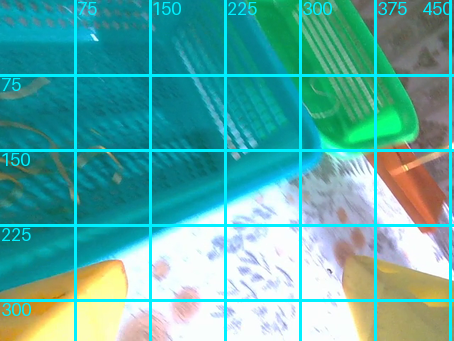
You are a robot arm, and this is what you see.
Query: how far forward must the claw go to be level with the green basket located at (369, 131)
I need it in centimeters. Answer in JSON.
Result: {"estimate_cm": 36.0}
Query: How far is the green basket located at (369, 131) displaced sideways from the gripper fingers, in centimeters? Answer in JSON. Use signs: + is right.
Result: {"right_cm": 22.3}
